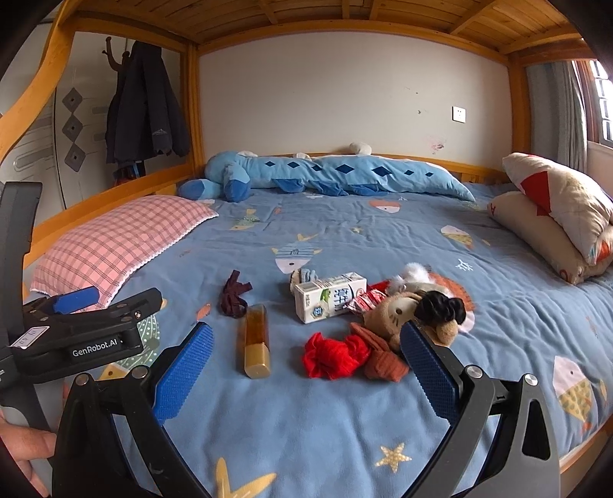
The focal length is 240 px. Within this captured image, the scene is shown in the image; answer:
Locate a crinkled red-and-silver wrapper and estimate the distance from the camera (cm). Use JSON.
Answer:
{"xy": [364, 301], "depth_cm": 35.1}

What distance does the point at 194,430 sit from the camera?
190mm

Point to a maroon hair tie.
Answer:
(234, 295)

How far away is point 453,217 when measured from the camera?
789 millimetres

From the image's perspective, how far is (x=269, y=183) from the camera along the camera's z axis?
1108 mm

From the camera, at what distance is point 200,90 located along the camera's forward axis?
1067mm

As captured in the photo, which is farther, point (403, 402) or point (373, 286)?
point (373, 286)

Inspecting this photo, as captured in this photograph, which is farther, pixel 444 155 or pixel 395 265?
pixel 444 155

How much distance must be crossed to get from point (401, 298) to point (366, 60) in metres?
1.29

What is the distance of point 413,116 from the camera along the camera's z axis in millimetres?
1025

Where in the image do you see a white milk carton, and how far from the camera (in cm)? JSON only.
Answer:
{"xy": [330, 297], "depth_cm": 35.1}

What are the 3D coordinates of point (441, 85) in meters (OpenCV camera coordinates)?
(0.767, -0.972, 0.895)

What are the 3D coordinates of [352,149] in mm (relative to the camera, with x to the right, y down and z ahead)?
(245, -561, 1119)

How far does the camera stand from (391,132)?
3.570 feet

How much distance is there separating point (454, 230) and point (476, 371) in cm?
77.5

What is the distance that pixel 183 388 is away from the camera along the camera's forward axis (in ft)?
0.24

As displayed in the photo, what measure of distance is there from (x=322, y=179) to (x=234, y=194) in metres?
0.42

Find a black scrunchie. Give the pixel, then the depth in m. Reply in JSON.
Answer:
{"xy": [441, 307], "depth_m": 0.233}

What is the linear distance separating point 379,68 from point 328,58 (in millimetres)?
281

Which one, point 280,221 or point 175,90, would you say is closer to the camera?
point 280,221

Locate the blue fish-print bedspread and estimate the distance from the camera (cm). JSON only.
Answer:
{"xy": [307, 421], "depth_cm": 21.0}

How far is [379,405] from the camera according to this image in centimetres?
22.0

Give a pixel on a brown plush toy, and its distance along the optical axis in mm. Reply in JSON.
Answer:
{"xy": [402, 312], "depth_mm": 275}
